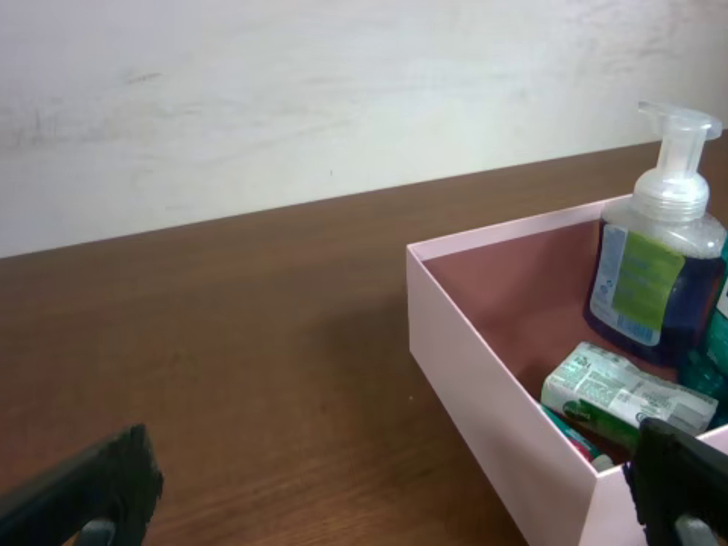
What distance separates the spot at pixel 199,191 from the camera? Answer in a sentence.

The z-distance from the camera to the spot at pixel 199,191 is 59.9 centimetres.

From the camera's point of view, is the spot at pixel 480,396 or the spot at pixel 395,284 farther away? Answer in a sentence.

Looking at the spot at pixel 395,284 and the spot at pixel 480,396, the one further back is the spot at pixel 395,284.

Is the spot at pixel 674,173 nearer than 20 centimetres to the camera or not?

No

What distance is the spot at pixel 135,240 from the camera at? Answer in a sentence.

From the viewpoint of this photo, the spot at pixel 135,240 is 58.8 centimetres away.

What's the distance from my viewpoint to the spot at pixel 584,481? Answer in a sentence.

The distance between the lens and the spot at pixel 584,481 is 17.8 centimetres.

